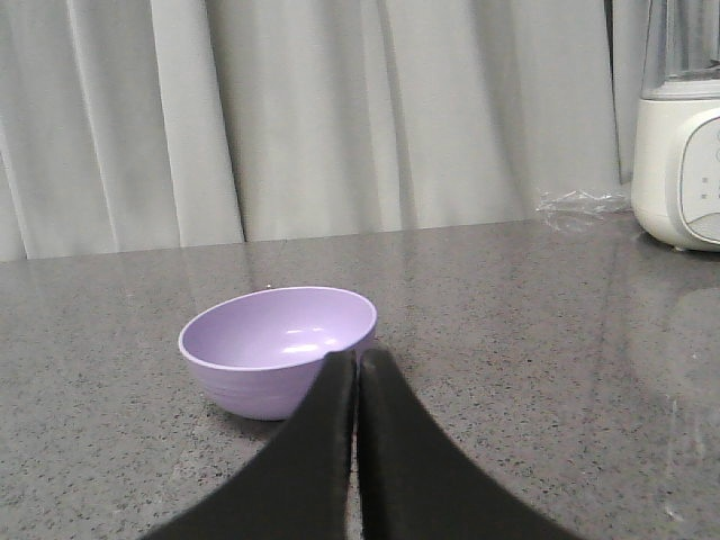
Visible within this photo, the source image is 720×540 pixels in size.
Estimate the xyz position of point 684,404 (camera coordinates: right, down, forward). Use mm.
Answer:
(202, 93, 351)

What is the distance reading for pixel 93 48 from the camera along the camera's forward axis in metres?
0.753

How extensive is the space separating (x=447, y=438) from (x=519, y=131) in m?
0.787

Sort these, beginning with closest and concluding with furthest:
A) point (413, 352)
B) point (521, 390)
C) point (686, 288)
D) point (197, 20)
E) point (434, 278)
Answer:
point (521, 390), point (413, 352), point (686, 288), point (434, 278), point (197, 20)

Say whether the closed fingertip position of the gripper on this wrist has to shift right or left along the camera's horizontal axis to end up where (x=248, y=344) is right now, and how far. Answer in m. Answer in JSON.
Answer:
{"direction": "left", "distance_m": 0.083}

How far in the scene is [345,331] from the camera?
0.416 meters

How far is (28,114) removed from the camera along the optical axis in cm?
77.9

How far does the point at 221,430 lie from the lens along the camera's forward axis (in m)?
0.365

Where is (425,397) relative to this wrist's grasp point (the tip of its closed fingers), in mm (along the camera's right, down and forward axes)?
(45, 67, 260)

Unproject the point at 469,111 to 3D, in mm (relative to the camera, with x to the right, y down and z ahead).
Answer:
(153, -198, 778)

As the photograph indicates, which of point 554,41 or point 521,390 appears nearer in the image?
point 521,390

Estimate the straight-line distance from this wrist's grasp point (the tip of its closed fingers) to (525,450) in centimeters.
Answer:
23.6

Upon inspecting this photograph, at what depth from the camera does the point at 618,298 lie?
516 mm

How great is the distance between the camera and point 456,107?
781 mm

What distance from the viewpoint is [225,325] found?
0.415 m

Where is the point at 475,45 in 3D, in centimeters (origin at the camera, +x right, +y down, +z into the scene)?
(15.5, -27.9, 74.9)

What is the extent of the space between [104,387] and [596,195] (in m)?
0.685

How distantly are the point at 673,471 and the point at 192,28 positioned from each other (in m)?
0.719

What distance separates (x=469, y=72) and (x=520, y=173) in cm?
16.5

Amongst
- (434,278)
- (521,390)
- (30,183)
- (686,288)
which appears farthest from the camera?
(30,183)

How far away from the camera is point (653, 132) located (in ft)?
1.977

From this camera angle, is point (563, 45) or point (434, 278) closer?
point (434, 278)

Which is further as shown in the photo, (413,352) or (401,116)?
(401,116)

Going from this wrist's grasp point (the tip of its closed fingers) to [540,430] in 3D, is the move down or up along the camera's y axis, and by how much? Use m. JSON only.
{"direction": "down", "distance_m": 0.075}

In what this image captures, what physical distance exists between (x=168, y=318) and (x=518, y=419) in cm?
36.1

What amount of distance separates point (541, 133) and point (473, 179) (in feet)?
0.396

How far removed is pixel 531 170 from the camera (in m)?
0.825
